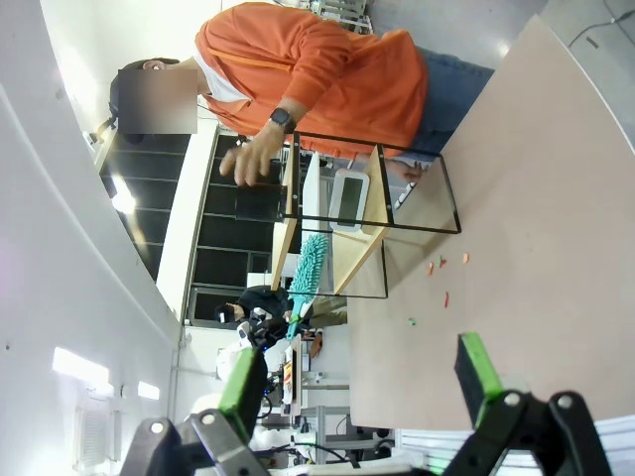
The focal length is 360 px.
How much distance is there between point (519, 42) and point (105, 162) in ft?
23.122

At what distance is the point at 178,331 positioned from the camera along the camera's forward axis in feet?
17.769

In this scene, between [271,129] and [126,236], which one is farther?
[126,236]

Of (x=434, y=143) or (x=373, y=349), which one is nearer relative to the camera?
(x=434, y=143)

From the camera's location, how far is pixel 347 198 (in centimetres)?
76.5

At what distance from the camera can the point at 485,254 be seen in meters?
0.585

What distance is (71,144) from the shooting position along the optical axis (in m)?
1.900

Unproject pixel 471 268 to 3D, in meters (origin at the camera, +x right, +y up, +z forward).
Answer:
(0.287, -0.044, 0.624)

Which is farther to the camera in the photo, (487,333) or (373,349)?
(373,349)

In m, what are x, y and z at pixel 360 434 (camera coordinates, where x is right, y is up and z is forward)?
(0.322, -1.434, 2.421)

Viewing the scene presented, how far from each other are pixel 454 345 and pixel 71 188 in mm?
2445

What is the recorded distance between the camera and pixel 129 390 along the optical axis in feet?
10.682

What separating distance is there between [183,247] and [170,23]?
3.518m

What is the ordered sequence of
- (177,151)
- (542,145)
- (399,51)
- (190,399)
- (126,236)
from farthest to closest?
(177,151)
(190,399)
(126,236)
(399,51)
(542,145)

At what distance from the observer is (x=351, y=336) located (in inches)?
51.77

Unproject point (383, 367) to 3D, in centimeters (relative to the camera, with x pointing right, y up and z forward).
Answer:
(19.1, -35.7, 98.8)

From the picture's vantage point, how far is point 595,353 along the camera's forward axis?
32.5cm

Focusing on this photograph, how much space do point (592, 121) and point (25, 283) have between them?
94.67 inches

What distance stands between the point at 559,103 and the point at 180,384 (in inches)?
235.60

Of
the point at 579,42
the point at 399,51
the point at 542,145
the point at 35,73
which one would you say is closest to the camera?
the point at 542,145

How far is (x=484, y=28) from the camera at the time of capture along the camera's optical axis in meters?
1.765

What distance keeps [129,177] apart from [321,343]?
14.789ft

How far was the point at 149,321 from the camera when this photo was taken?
398.5 centimetres
